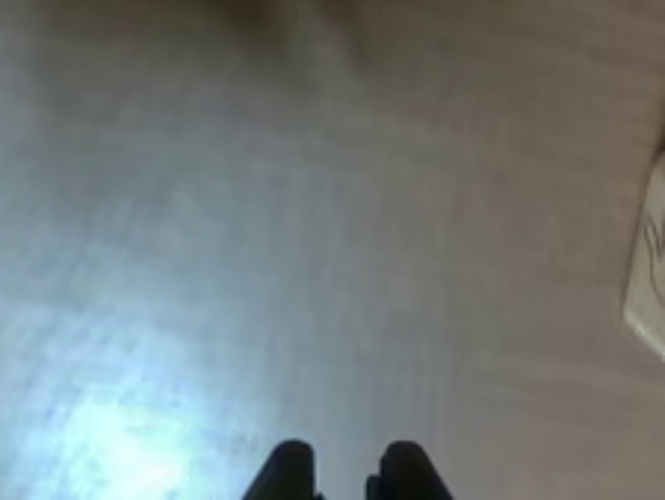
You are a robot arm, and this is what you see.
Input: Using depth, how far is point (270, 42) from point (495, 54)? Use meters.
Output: 0.033 meters
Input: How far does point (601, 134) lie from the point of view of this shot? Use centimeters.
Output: 14.7 centimeters
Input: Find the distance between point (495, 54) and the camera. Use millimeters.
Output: 139 millimeters
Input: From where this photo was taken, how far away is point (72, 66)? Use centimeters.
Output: 12.9 centimeters
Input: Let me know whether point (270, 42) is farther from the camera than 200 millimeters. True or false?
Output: False
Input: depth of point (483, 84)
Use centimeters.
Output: 14.0 centimeters
